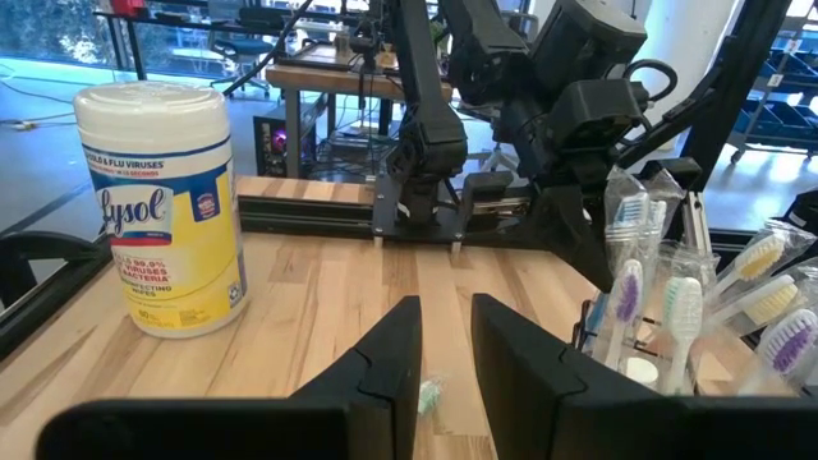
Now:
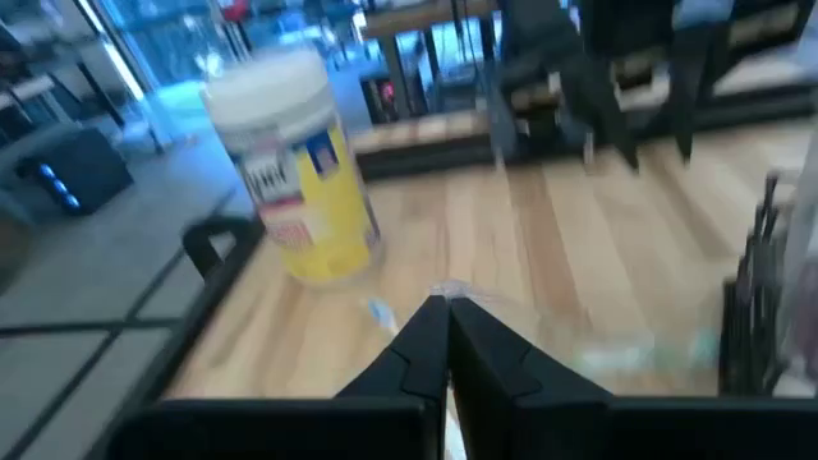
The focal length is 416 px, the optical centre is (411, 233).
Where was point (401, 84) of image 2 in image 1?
[296, 136]
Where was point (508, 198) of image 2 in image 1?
[379, 275]
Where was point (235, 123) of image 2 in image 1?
[111, 144]
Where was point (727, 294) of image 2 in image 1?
hidden
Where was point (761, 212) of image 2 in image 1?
[573, 329]
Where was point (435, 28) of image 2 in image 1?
[339, 94]
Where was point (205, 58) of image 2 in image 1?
[74, 42]
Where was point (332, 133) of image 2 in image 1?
[221, 182]
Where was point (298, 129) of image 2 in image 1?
[184, 170]
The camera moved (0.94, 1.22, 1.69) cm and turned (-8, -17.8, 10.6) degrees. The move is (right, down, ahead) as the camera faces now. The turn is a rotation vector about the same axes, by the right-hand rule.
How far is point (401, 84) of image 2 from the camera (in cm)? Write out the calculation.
Match in image 1: (296, 136)
Lens distortion: small
With the camera's turn undone = (296, 136) rotated by (8, 17.8, -10.6) degrees = (405, 89)
Parallax in y = 89 − 84 = 5 px, too small to triangulate
Depth ≈ 179.3 cm
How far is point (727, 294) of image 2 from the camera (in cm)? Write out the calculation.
Match in image 1: hidden, so can't triangulate
Depth ≈ 30.3 cm
